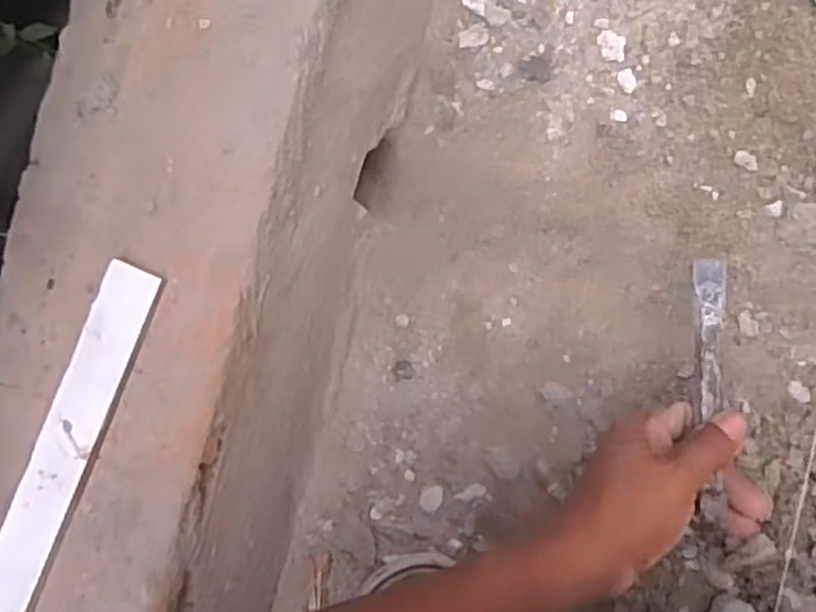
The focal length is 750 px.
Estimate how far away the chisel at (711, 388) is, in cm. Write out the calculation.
Endpoints: (708, 258), (708, 518)
True size ≈ 15.7 cm
Size in pixels = 518 - 258 = 260 px
Distance from the camera = focal length × true size / size in pixels = 750 × 15.7 / 260 = 45.3 cm
